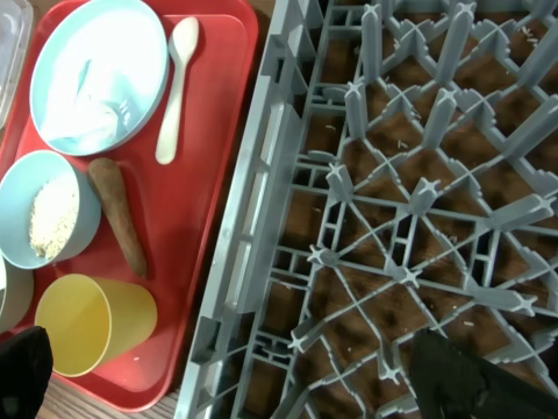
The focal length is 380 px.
Which of the gripper's sides, left or right, faces the cup from the wrist camera's view?
1) left
2) right
Answer:
1) left
To move the plate at pixel <98, 85> farther from the middle of the picture, which way would it have to go, left or right?
1) right
2) left
Answer:
2) left
Suppose the robot wants the tray at pixel <176, 190> to leave its view as fast as possible. Should it rotate the camera right or left?
1) right
2) left
Answer:
1) right
If the gripper moved sideways into the cup, which side of the gripper, left or right, would trail behind the contact, as the camera sees it?
1) left
2) right
Answer:
2) right
